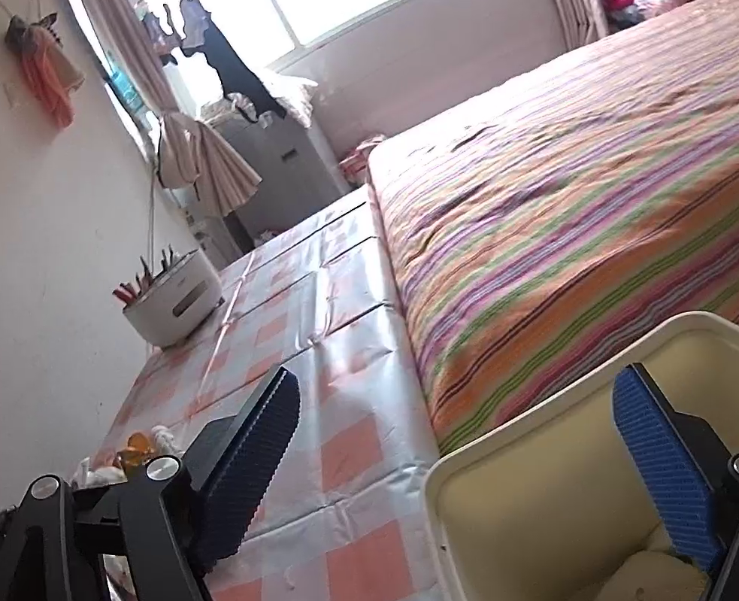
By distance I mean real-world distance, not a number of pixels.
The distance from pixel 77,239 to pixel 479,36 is 2465 mm.
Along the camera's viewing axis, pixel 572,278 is 348 mm out.
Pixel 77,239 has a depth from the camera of 1120 mm.
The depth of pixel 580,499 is 265 mm.
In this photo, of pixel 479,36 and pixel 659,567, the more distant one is pixel 479,36.
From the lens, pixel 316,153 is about 2205 mm away.
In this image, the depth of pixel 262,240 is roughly 2304 mm.
